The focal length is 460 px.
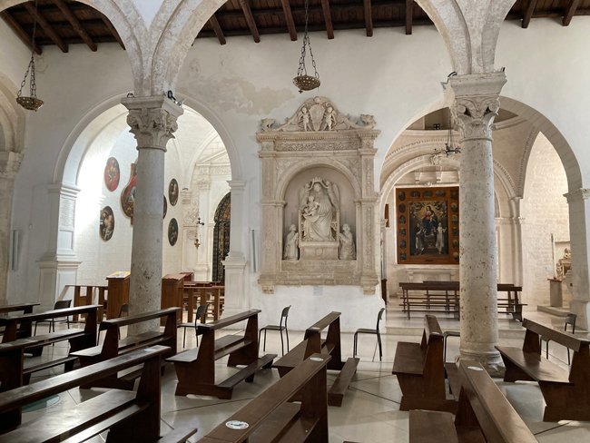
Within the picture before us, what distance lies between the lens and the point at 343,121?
9492 millimetres

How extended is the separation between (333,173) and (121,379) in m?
6.38

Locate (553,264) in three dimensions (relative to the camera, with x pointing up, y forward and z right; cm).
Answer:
(-124, 1325, 743)

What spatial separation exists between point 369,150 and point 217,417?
644cm

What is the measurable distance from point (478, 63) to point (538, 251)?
30.7 ft

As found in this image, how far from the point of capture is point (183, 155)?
1686cm

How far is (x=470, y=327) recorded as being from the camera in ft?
18.4

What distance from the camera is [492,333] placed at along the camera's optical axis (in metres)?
5.55

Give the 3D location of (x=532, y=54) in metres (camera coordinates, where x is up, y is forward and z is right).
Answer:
(3.33, 9.16, 4.72)

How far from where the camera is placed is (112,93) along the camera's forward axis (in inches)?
408

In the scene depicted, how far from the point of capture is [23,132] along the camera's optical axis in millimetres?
10711

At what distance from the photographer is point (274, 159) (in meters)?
9.70

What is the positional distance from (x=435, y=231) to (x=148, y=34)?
41.8 ft

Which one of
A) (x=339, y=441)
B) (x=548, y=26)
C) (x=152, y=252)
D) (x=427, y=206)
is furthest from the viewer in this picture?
(x=427, y=206)

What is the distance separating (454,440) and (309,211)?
716 centimetres

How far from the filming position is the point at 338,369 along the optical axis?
5.88 m

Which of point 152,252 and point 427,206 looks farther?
point 427,206

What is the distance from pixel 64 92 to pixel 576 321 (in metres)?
11.9

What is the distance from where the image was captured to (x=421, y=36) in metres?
9.48

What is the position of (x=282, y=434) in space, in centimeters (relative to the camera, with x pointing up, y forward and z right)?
(-140, 302, -8)

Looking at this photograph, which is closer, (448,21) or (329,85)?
(448,21)

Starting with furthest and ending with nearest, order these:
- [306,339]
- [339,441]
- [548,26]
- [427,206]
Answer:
[427,206] → [548,26] → [306,339] → [339,441]

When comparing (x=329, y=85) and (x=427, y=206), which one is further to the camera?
(x=427, y=206)
